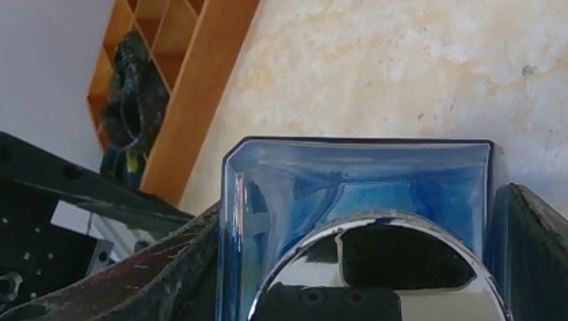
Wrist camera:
- If I'm looking through this camera, how far away is point 31,75, in cm?
- 86.0 cm
- Next, the distance between point 269,179 and point 31,75. Give it in cm.
- 81.1 cm
- Depth ordering question: point 178,99 in front of point 526,91 relative to the camera?
- no
